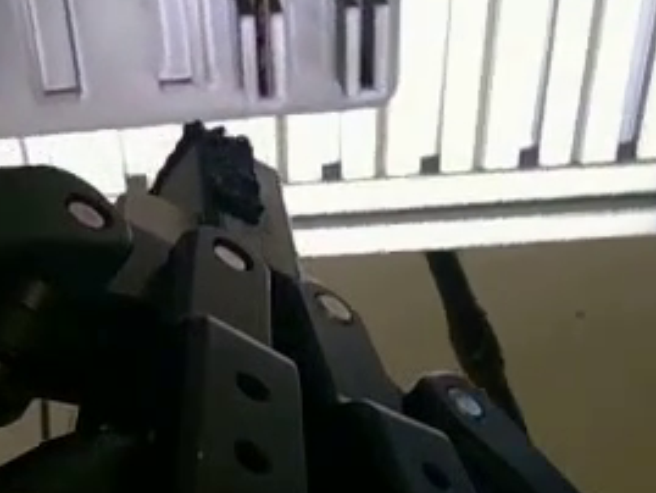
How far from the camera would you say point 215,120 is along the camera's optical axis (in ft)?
1.200

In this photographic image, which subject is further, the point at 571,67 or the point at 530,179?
the point at 530,179

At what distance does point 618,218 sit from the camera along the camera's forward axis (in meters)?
0.422

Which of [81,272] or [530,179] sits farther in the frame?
[530,179]

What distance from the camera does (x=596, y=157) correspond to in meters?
0.406

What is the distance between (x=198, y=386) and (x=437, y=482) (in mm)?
26

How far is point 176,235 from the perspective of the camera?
0.127m

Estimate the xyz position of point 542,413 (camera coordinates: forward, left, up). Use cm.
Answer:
(151.6, -31.9, -25.2)

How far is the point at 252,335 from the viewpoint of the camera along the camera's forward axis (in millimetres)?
105

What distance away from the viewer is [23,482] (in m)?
0.076

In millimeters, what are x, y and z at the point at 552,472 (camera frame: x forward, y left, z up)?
(113, -25, -25)

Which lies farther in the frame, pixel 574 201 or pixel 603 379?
pixel 603 379

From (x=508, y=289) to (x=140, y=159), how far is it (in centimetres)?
105.0

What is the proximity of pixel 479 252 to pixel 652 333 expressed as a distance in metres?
0.307

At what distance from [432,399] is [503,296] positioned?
1.286 meters

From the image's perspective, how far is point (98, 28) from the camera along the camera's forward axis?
1.110 ft

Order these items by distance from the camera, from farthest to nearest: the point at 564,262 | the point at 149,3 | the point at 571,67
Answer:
the point at 564,262 > the point at 571,67 > the point at 149,3

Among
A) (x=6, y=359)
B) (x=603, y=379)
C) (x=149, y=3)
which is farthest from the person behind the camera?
(x=603, y=379)

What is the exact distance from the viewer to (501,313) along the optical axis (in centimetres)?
139.5

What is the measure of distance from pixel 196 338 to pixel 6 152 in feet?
0.985

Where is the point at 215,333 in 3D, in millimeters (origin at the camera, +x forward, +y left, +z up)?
(96, 11, -9)

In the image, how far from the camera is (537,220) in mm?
418
